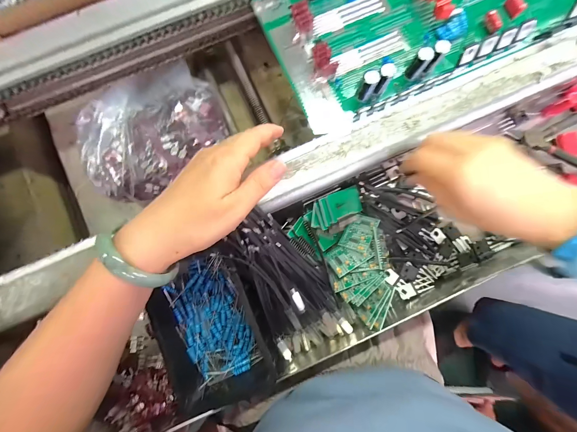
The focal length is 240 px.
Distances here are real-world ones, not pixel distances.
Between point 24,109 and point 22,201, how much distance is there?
16.0 centimetres

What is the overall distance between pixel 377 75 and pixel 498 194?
0.15 meters

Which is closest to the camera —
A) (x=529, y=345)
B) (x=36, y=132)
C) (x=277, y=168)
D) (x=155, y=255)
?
(x=155, y=255)

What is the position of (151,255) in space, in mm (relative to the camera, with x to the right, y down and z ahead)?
(-89, 26, 159)

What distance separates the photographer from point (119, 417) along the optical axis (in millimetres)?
255

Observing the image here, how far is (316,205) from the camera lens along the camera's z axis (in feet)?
0.88

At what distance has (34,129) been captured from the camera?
401mm

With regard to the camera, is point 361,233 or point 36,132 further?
point 36,132

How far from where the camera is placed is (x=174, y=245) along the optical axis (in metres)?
0.16

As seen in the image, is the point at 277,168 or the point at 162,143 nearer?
the point at 277,168

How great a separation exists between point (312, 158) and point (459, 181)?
129 mm

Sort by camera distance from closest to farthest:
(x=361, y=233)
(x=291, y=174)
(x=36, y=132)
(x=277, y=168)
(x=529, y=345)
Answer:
1. (x=277, y=168)
2. (x=291, y=174)
3. (x=361, y=233)
4. (x=36, y=132)
5. (x=529, y=345)

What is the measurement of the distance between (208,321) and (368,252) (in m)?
0.19

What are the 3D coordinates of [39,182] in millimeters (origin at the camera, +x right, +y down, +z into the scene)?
(-378, -52, 368)

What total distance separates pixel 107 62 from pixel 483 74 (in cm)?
42.1

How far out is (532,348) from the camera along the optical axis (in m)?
0.57

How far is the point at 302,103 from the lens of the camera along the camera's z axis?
270 millimetres

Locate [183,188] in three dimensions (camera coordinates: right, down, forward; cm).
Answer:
(-7.3, -1.9, 16.7)

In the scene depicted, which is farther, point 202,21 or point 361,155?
point 202,21

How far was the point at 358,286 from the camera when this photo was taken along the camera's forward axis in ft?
0.85

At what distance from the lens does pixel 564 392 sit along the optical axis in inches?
20.27

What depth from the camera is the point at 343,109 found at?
0.27 metres

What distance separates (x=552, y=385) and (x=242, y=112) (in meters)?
0.86
